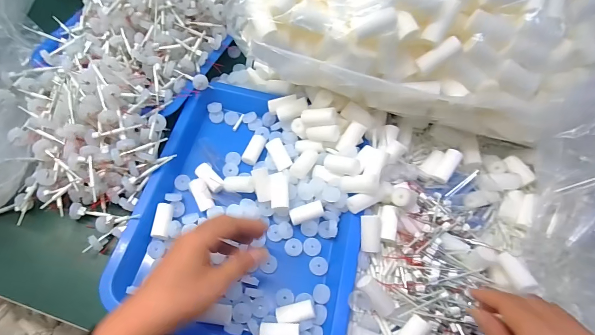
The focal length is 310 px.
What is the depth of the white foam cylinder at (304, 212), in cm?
37.6
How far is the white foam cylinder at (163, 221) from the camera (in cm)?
37.9
